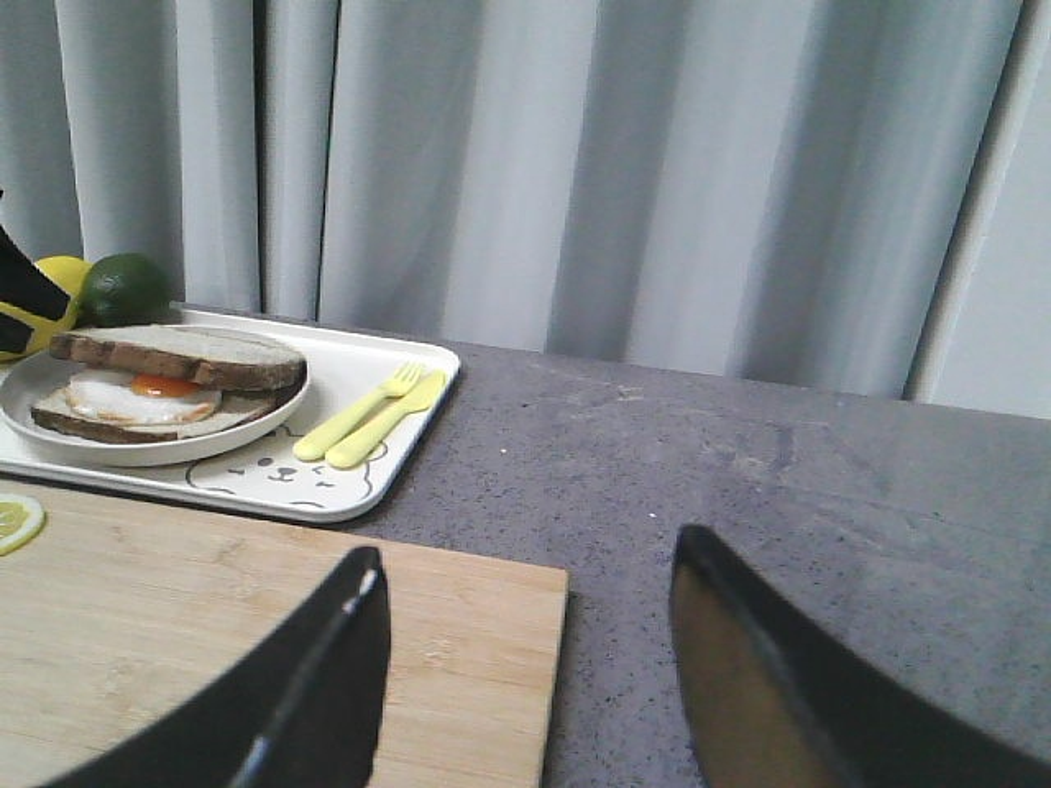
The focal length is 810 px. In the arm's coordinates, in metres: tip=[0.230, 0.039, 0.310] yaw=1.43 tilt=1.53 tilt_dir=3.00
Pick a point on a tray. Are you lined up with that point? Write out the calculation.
Tray: pixel (257, 476)
Where the gripper would land if lowered straight down: below the image
Offset right in the image ≈ -0.164 m
Offset up in the image ≈ 0.349 m
Image right, in the arm's axes = (cos(yaw), sin(yaw)) = (cos(1.43), sin(1.43)) = (0.140, 0.990)
Image up, in the arm's axes = (-sin(yaw), cos(yaw)) = (-0.990, 0.140)
Move = offset right × image right + offset up × image up = -0.164 × (0.140, 0.990) + 0.349 × (-0.990, 0.140) = (-0.368, -0.114) m
Target = tip + move = (0.230, 0.039) + (-0.368, -0.114) = (-0.138, -0.075) m
Length of the move = √((-0.368)² + (-0.114)²) = 0.385 m
Lined up (within 0.02 m)? 0.385 ≥ 0.02, so no
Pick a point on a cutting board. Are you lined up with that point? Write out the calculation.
Cutting board: pixel (133, 600)
Where the gripper would land if lowered straight down: below the image
Offset right in the image ≈ -0.178 m
Offset up in the image ≈ 0.213 m
Image right, in the arm's axes = (cos(yaw), sin(yaw)) = (cos(1.43), sin(1.43)) = (0.140, 0.990)
Image up, in the arm's axes = (-sin(yaw), cos(yaw)) = (-0.990, 0.140)
Move = offset right × image right + offset up × image up = -0.178 × (0.140, 0.990) + 0.213 × (-0.990, 0.140) = (-0.236, -0.146) m
Target = tip + move = (0.230, 0.039) + (-0.236, -0.146) = (-0.006, -0.107) m
Length of the move = √((-0.236)² + (-0.146)²) = 0.278 m
Lined up (within 0.02 m)? 0.278 ≥ 0.02, so no
